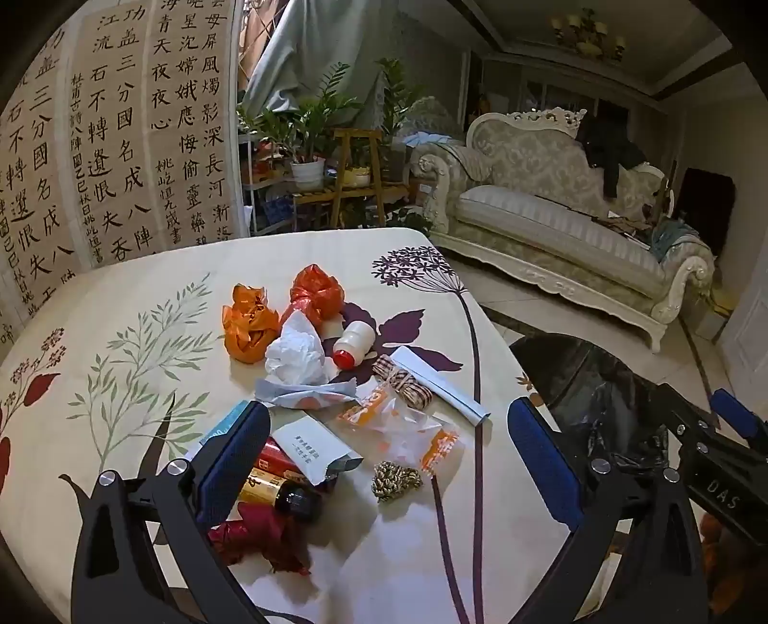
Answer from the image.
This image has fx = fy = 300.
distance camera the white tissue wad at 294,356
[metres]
About 0.191 metres from the camera.
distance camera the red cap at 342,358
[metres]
About 0.223 metres from the camera.
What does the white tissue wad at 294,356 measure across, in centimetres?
I'd put it at 4.2 centimetres.
